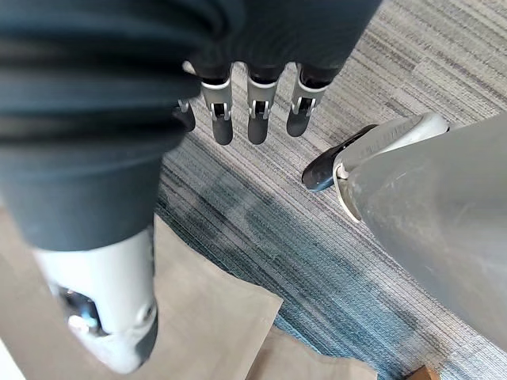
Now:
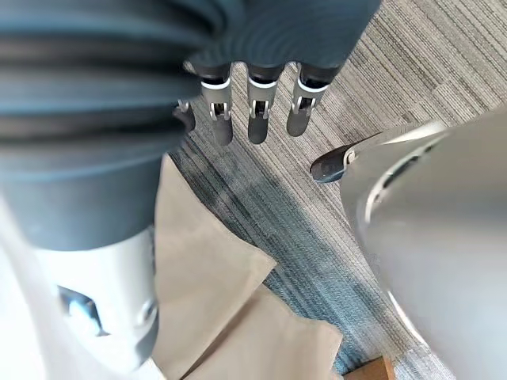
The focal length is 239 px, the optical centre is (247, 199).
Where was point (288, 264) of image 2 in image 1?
[301, 283]
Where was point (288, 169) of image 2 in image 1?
[279, 184]
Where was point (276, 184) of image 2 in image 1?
[270, 201]
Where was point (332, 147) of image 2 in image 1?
[319, 152]
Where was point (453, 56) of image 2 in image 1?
[425, 31]
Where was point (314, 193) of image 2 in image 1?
[312, 203]
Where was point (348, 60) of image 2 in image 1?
hidden
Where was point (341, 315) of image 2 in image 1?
[370, 329]
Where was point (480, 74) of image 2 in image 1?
[459, 44]
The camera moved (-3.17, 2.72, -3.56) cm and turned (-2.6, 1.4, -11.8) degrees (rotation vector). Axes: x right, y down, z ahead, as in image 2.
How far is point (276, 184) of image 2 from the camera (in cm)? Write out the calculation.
Same point in image 1: (270, 201)
Lens distortion: small
Without the rotation = (270, 201) rotated by (2.6, -1.4, 11.8) degrees = (264, 194)
Disparity in x = 264 - 276 = -12 px
Pixels from centre = 264 - 247 = 17 px
Depth = (focal length · move right - pixels from centre · move ahead) / disparity = (239 · (-3.17) - 17 · (-3.56)) / (-12) = (-757.63 - (-60.52)) / (-12) = -697.11 / (-12) = 58.1 cm
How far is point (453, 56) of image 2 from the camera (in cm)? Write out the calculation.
Same point in image 1: (425, 31)
Lens distortion: small
Without the rotation = (425, 31) rotated by (2.6, -1.4, 11.8) degrees = (453, 58)
Disparity in y = 58 - 56 = 2 px, too small to triangulate
Estimated depth ≈ 45.9 cm
